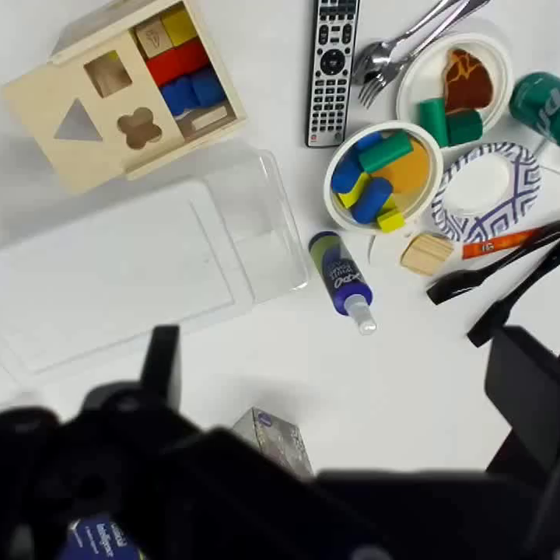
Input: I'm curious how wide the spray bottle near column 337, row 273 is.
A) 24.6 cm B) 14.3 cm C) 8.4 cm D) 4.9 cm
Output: D)
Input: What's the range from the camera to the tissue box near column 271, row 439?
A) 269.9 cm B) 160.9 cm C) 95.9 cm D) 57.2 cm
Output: C)
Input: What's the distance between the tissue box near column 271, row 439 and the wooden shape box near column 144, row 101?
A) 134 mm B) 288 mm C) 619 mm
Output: C)
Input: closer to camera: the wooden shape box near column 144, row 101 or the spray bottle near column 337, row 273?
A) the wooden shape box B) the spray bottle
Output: A)
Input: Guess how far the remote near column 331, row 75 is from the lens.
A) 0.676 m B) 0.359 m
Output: A)
